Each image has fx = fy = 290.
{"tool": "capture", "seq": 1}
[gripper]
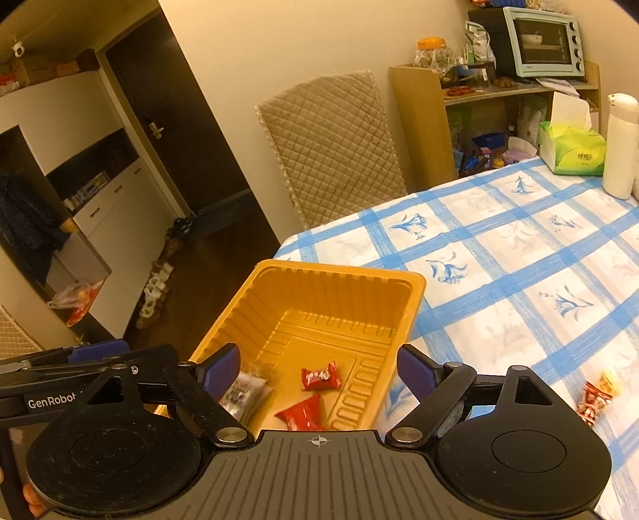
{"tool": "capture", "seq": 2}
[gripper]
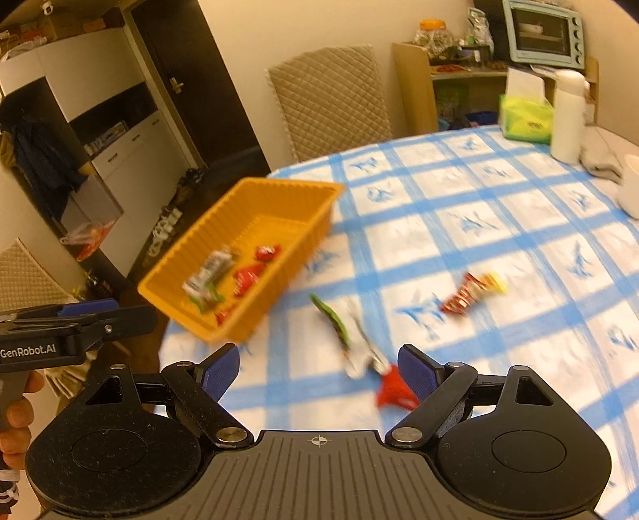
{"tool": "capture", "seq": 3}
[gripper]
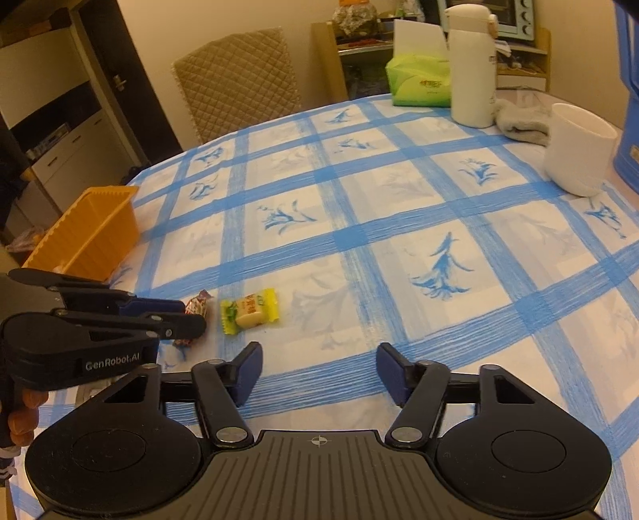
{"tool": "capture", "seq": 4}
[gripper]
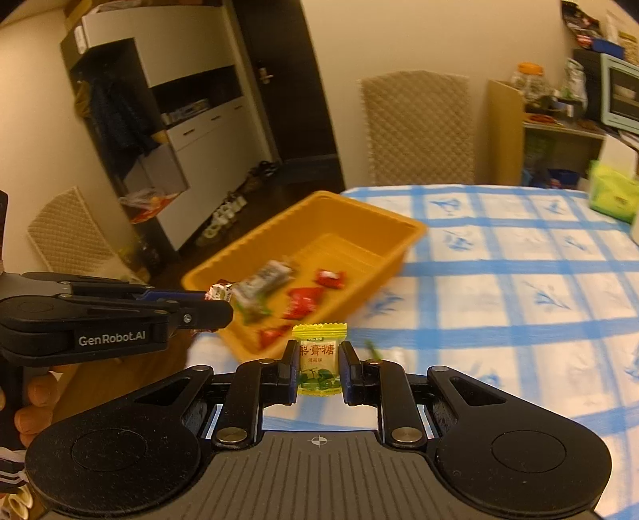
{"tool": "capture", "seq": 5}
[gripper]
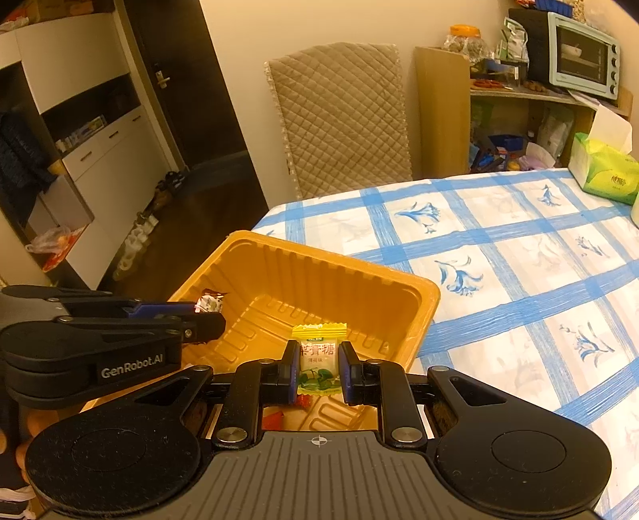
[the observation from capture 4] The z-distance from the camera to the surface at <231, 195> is 98.7 inches.
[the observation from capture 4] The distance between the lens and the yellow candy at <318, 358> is 5.4 inches.
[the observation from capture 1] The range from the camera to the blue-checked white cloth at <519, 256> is 12.9 inches.
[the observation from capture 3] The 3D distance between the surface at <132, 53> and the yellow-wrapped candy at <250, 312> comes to 126.6 inches.
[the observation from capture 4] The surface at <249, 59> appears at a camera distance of 95.4 inches.
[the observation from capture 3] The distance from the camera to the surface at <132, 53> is 71.8 inches.
